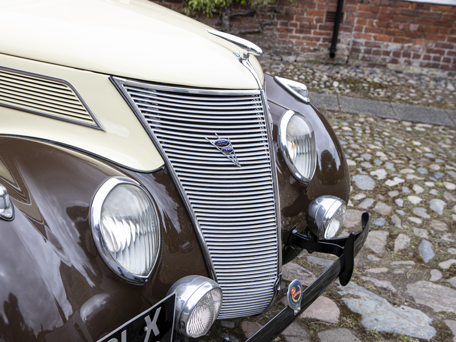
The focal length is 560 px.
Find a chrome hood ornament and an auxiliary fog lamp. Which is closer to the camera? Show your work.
Chrome hood ornament: at (238, 42), depth: about 163.6 cm
Auxiliary fog lamp: at (196, 304), depth: about 123.9 cm
Comparison: 123.9 < 163.6
Answer: auxiliary fog lamp
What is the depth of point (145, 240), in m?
1.237
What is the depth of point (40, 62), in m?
1.366
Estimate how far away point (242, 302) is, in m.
1.485
